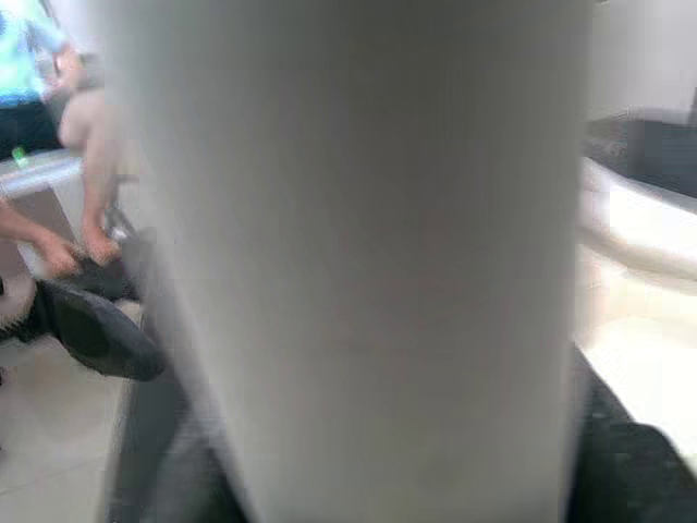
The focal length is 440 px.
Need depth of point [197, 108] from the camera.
Roughly 4.0 cm from the viewpoint.
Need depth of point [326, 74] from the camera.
Roughly 3.7 cm from the viewpoint.
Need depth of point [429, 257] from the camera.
Roughly 4.3 cm from the viewpoint.
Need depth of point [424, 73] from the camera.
Roughly 3.6 cm from the viewpoint.
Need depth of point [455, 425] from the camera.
Roughly 5.4 cm from the viewpoint.
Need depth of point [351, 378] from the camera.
Roughly 5.0 cm from the viewpoint.
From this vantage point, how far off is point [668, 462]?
The camera is 6.1 cm from point [668, 462].
